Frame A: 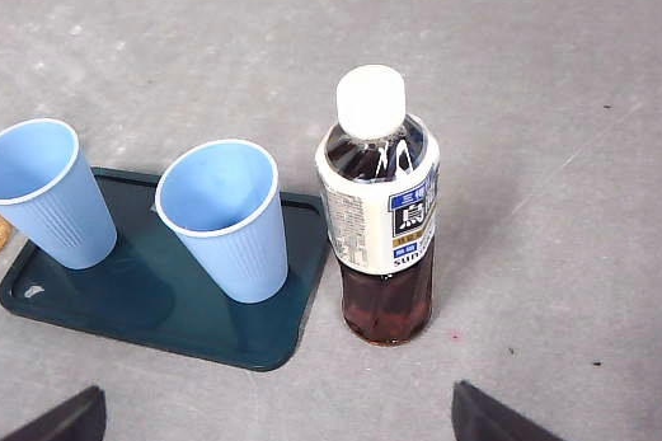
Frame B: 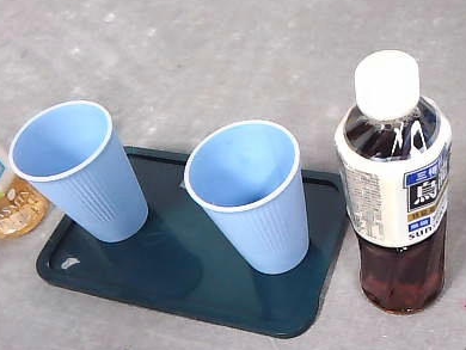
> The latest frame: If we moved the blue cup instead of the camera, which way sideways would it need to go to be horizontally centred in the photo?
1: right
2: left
1
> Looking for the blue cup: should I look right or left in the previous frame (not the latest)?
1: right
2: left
2
